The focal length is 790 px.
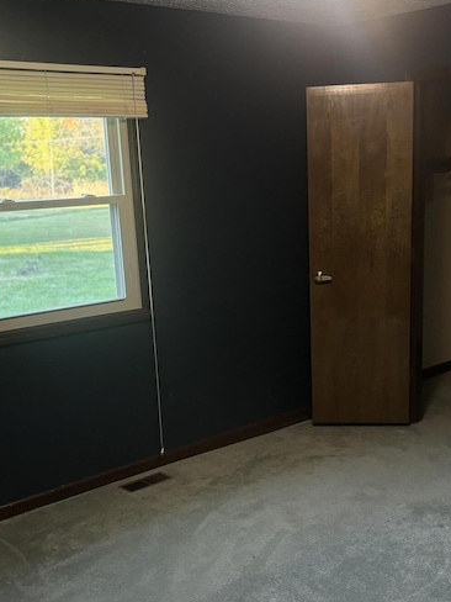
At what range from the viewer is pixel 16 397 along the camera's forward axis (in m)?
3.72

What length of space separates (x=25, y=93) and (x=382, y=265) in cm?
221

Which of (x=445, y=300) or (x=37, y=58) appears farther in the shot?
(x=445, y=300)

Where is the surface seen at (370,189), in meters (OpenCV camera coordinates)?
(0.84, -0.64, 4.58)

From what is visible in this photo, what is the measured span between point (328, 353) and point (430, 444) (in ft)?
2.71

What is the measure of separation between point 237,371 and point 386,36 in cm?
213

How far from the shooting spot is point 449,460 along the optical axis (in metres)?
4.14

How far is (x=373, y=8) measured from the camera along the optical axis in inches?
171

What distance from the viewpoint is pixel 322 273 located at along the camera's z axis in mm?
4707

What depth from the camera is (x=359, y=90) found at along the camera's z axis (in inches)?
177

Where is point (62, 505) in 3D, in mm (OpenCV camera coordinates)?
(-805, 1007, 3835)

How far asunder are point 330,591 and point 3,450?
170 centimetres

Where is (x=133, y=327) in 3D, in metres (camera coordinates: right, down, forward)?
(-0.48, 0.14, 4.12)

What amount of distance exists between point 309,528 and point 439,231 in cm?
303

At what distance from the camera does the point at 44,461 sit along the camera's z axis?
3.83 metres

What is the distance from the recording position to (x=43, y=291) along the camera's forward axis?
12.6 ft

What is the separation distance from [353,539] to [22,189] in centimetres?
217

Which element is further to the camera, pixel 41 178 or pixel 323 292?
pixel 323 292

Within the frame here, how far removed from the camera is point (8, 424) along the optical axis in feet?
12.1

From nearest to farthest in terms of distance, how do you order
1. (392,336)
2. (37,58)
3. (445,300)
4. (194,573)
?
(194,573), (37,58), (392,336), (445,300)

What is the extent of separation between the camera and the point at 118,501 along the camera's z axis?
385 cm

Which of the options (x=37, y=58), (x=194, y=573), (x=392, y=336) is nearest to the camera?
(x=194, y=573)

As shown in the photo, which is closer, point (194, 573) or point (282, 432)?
point (194, 573)
